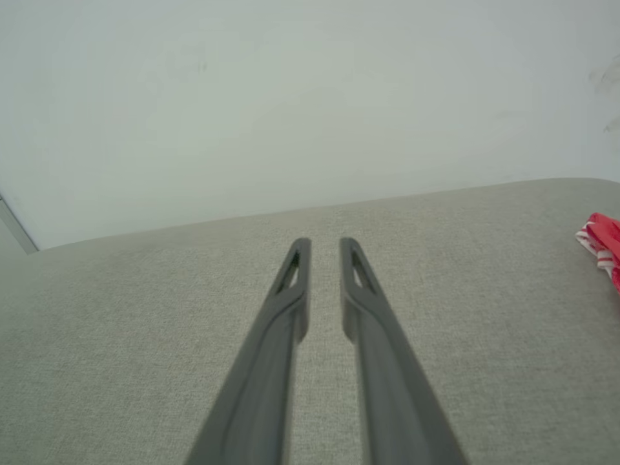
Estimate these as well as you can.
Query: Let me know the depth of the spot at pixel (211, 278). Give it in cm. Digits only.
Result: 38.0
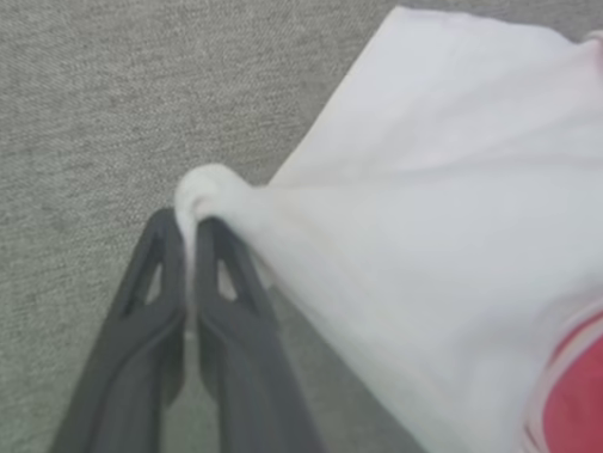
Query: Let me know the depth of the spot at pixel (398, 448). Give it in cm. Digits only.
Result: 14.2
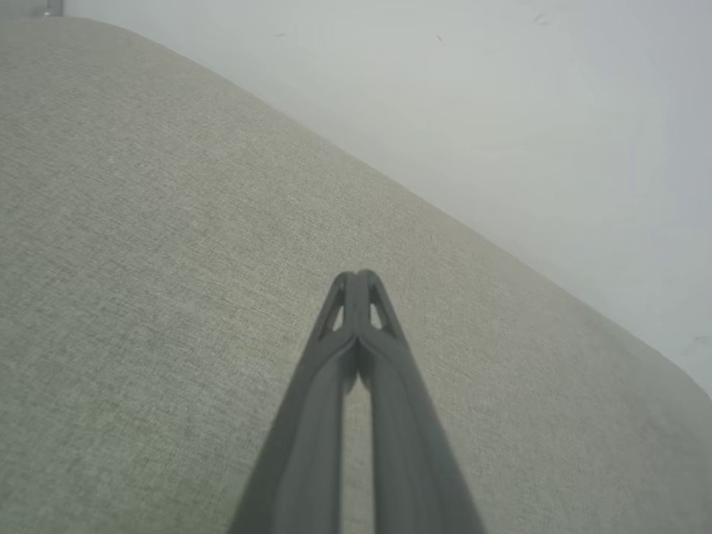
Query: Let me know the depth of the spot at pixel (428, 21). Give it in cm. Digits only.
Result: 51.1
